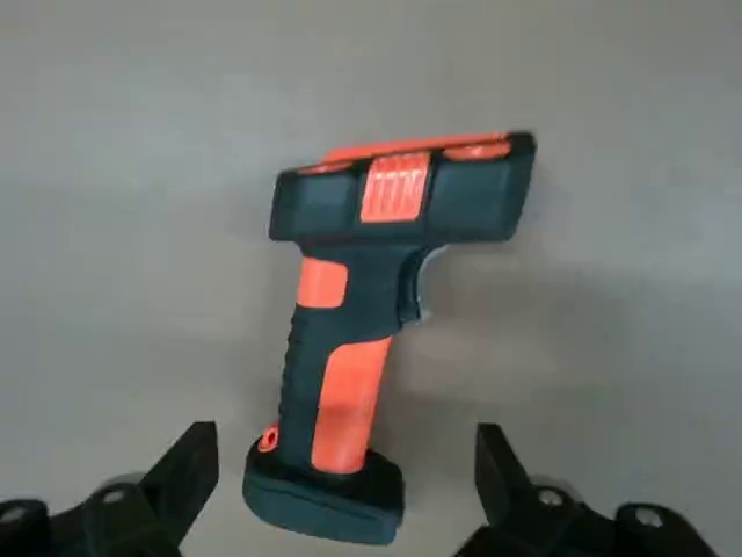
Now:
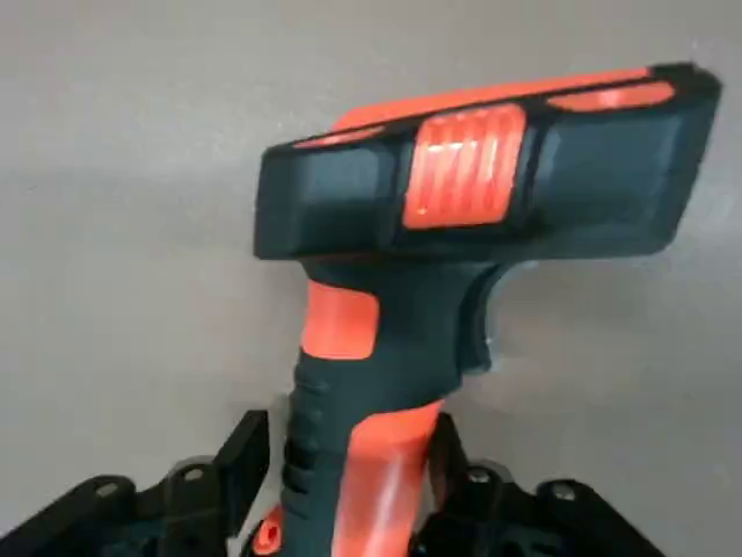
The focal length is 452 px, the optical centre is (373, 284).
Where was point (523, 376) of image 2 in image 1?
[449, 329]
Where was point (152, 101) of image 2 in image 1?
[185, 116]
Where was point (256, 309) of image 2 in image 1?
[255, 272]
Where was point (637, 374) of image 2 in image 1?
[531, 330]
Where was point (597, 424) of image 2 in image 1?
[502, 366]
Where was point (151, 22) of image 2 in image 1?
[188, 60]
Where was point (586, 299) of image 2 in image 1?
[495, 274]
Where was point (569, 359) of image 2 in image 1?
[483, 317]
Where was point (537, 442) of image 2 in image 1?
[459, 379]
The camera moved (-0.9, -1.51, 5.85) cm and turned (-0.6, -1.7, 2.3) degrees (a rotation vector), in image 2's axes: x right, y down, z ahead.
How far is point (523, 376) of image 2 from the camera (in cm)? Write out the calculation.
Match in image 1: (449, 329)
Lens distortion: small
Without the rotation = (449, 329) rotated by (0.6, 1.7, -2.3) degrees = (464, 321)
Shift in x = 464 - 523 = -59 px
Pixels from centre = 464 - 373 = 91 px
Depth = (focal length * move right - pixels from centre * move ahead) / shift = (452 * (-0.9) - 91 * 5.85) / (-59) = (-406.8 - 532.35) / (-59) = -939.15 / (-59) = 15.9 cm
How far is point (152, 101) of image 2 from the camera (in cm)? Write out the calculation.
Match in image 1: (185, 116)
Lens distortion: small
Without the rotation = (185, 116) rotated by (0.6, 1.7, -2.3) degrees = (193, 120)
Shift in x = 193 - 152 = 41 px
Pixels from centre = 193 - 373 = -180 px
Depth = (focal length * move right - pixels from centre * move ahead) / shift = (452 * (-0.9) - (-180) * 5.85) / 41 = (-406.8 - (-1053)) / 41 = 646.2 / 41 = 15.8 cm
